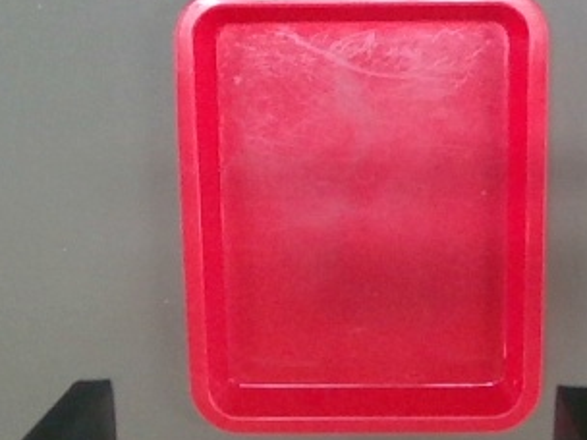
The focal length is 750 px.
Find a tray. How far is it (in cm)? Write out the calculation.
Pixel: (207, 224)
Endpoints: (182, 210), (545, 210)
Size in pixels = 545 - 182 = 363 px
True size ≈ 26.7 cm
Depth = focal length · true size / size in pixels = 750 · 26.7 / 363 = 55.2 cm
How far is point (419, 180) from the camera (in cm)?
57.1
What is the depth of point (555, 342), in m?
0.587
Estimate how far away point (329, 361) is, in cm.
59.0
